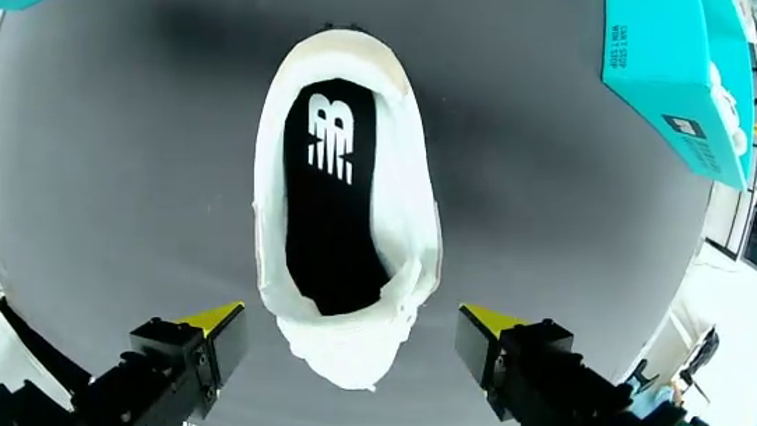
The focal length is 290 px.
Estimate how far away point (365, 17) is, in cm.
19.1
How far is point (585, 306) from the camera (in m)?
0.296
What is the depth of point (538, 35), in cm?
19.4
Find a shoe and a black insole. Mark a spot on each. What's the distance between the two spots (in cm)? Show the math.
Shoe: pixel (344, 206), depth ~ 19.8 cm
Black insole: pixel (335, 266), depth ~ 21.2 cm
Offset in the image plane ~ 4.5 cm
Depth offset = 21.2 - 19.8 = 1.4 cm
Distance = sqrt(offset in the image plane**2 + depth offset**2) = sqrt(4.5**2 + 1.4**2) = 4.7 cm
